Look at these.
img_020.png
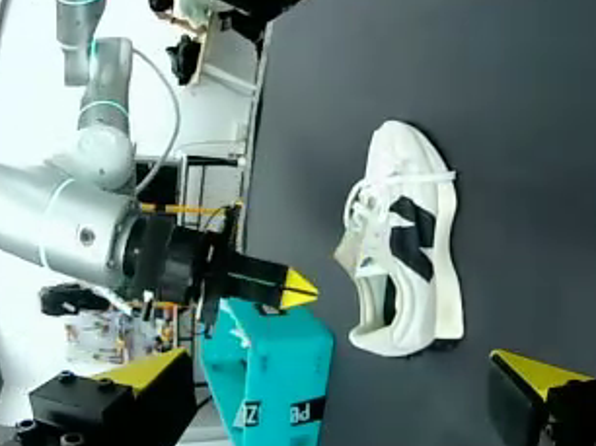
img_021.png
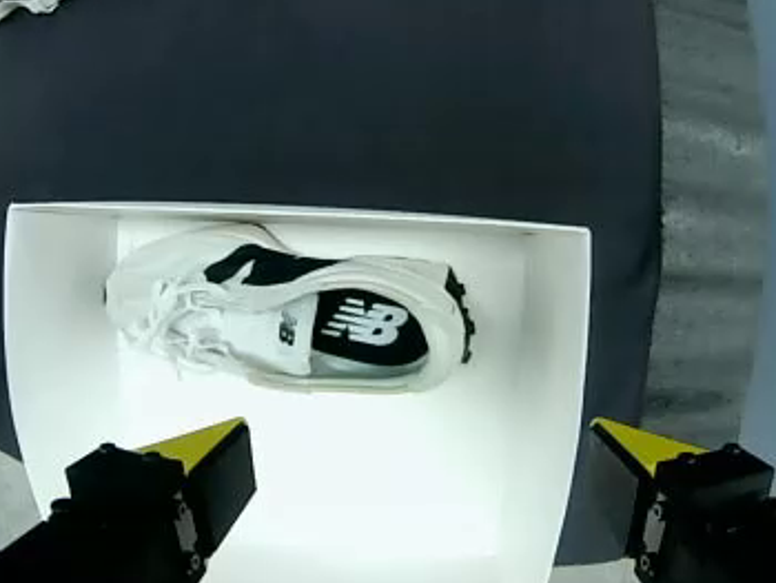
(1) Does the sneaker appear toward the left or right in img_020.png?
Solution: right
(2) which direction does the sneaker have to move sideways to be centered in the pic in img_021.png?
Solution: right
